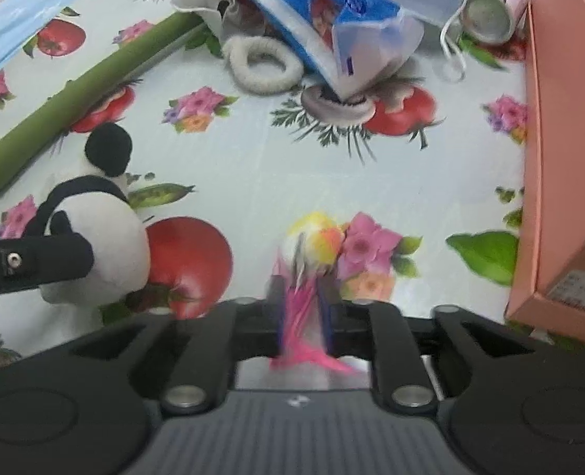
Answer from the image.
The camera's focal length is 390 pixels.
Checking: how far is the spot at pixel (x=344, y=18) from my camera right now? Use inches. Roughly is fine.
Answer: 9
How far would I have to move to get from the spot at pixel (x=233, y=44) to the spot at pixel (x=201, y=122) in a straight line? Use inches. Roughly is fine.
Answer: 3
how far away is the spot at pixel (x=535, y=45) from the camera in this shot
Use inches. Roughly is fine.
Answer: 10
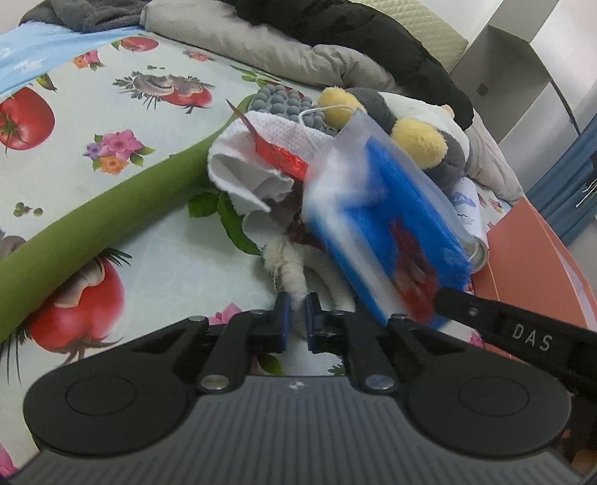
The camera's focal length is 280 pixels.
Checking: how far is the spot at pixel (x=212, y=266) from my camera right now? Use inches. Roughly is fine.
Answer: 7
How far would I have to move to get from the spot at pixel (x=381, y=369) to the spot at pixel (x=221, y=290) in a straight line? Use inches. Roughly is fine.
Answer: 5
how far away is the spot at pixel (x=521, y=322) from the camera in this shot
Use inches. Roughly is fine.
Answer: 3
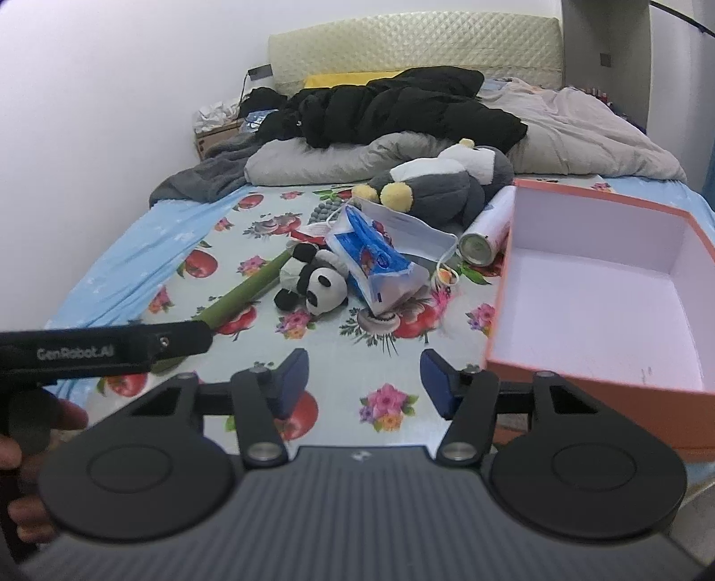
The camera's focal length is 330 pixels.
Checking: how far is the spot at pixel (x=138, y=201) from my camera right now? Use inches. Roughly is fine.
Answer: 55
How far would I have to move to get from the spot at pixel (x=125, y=95) to the spot at pixel (x=420, y=255) in a straight line? Use inches. Roughly is fine.
Answer: 67
how far away is the spot at pixel (x=498, y=334) from the camera in this shot
Use inches. Roughly is fine.
Answer: 15
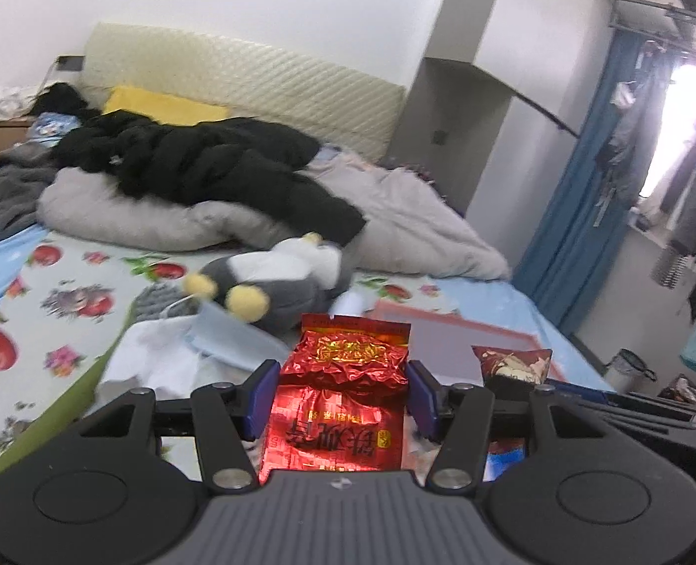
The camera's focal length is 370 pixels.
Checking: how far is the spot at pixel (x=466, y=324) from my camera right now? Use inches. Roughly is fine.
Answer: 23
How far would I have to move to get from the spot at pixel (x=466, y=324) to the spot at pixel (x=191, y=24) in a straight line? Use inches. Roughly is fine.
Answer: 78
how far away is the spot at pixel (x=580, y=343) from the camera in this shot
Use inches. Roughly is fine.
Answer: 88
